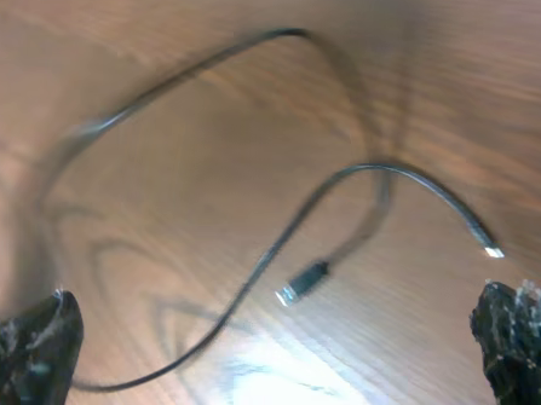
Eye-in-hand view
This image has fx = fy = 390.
Query: Relative to my fingertips, how far to the side is the small plug seen at (300, 285), in m? Return JSON. Use signs: + is right.
Result: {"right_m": 0.025}
Query: How far in the gripper's pointing direction does the small plug seen at (300, 285) lie beyond the fingertips, in m? Return JSON.
Result: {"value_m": 0.184}
